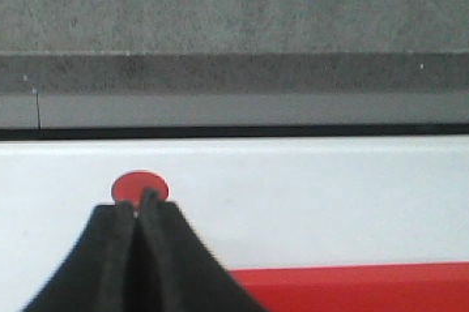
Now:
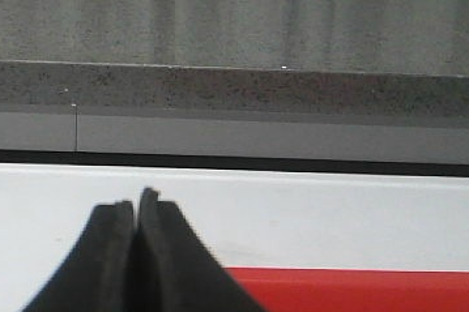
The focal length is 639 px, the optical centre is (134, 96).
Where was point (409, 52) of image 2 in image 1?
[364, 20]
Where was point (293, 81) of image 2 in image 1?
[248, 62]
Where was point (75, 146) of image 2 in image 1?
[35, 123]
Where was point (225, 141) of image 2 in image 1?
[184, 116]
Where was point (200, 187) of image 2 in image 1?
[160, 165]
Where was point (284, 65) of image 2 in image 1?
[240, 46]
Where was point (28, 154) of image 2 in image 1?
out of view
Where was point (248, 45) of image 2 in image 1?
[206, 16]
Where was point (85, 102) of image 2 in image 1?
[45, 88]
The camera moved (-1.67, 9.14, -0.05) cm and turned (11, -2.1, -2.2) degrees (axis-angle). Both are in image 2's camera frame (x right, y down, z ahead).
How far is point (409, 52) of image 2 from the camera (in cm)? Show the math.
Same point in image 1: (364, 20)
Lens distortion: small
Without the rotation = (364, 20) rotated by (-11, 2.1, 2.2) degrees = (391, 152)
Shift in y = 152 − 52 = 100 px
Pixels from centre = 152 − 96 = 56 px
Depth = (focal length × move down − pixels from centre × move ahead) / shift = (639 × 9.14 − 56 × (-0.05)) / 100 = (5840.46 − (-2.8)) / 100 = 5843.26 / 100 = 58.4 cm
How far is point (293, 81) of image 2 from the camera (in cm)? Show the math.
Same point in image 1: (248, 62)
Lens distortion: small
Without the rotation = (248, 62) rotated by (-11, 2.1, 2.2) degrees = (272, 190)
Shift in y = 190 − 81 = 109 px
Pixels from centre = 190 − 96 = 94 px
Depth = (focal length × move down − pixels from centre × move ahead) / shift = (639 × 9.14 − 94 × (-0.05)) / 109 = (5840.46 − (-4.7)) / 109 = 5845.16 / 109 = 53.6 cm
